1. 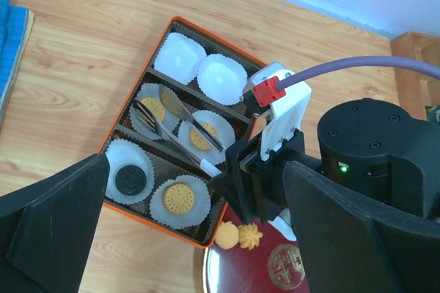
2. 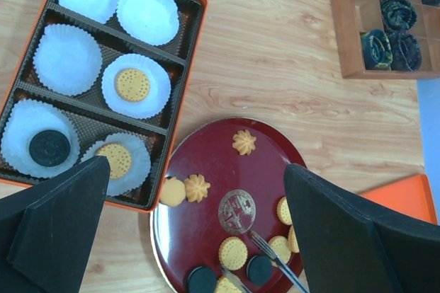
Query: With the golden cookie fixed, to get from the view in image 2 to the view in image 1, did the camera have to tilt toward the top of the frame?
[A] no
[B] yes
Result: B
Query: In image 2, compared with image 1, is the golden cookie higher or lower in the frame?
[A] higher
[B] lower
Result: A
